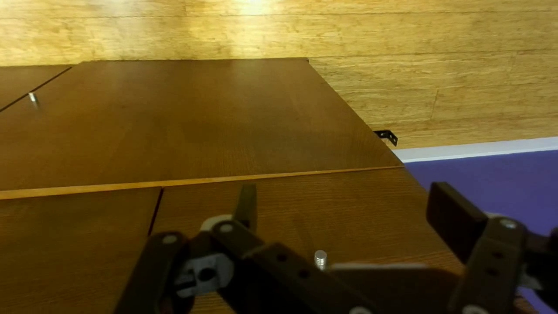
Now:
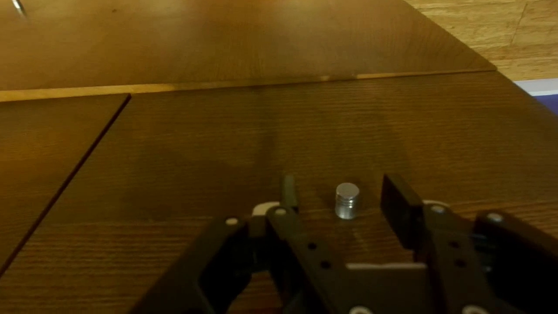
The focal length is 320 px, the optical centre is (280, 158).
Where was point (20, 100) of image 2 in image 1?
[77, 193]
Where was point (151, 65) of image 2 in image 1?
[172, 163]
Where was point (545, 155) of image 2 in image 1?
[426, 227]
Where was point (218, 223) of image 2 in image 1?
on the gripper
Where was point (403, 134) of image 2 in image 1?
[349, 215]
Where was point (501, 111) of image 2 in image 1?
[405, 198]
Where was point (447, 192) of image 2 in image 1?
[374, 252]
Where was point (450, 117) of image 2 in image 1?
[376, 203]
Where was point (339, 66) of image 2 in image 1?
[306, 163]
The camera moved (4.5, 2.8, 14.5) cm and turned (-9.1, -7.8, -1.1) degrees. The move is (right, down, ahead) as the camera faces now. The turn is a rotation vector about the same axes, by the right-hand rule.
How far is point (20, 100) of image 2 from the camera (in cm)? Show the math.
Same point in image 1: (77, 193)
Lens distortion: small
With the camera's turn undone = (77, 193) rotated by (9.1, 7.8, 1.1) degrees = (134, 138)
Disparity in x = 134 - 20 = 114 px
Pixels from centre = 134 - 280 = -146 px
Depth = (focal length * move right - pixels from centre * move ahead) / disparity = (320 * 4.5 - (-146) * 14.5) / 114 = (1440 - (-2117)) / 114 = 3557 / 114 = 31.2 cm
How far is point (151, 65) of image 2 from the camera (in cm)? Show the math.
Same point in image 1: (172, 163)
Lens distortion: small
With the camera's turn undone = (172, 163) rotated by (9.1, 7.8, 1.1) degrees = (218, 111)
Disparity in x = 218 - 151 = 67 px
Pixels from centre = 218 - 280 = -62 px
Depth = (focal length * move right - pixels from centre * move ahead) / disparity = (320 * 4.5 - (-62) * 14.5) / 67 = (1440 - (-899)) / 67 = 2339 / 67 = 34.9 cm
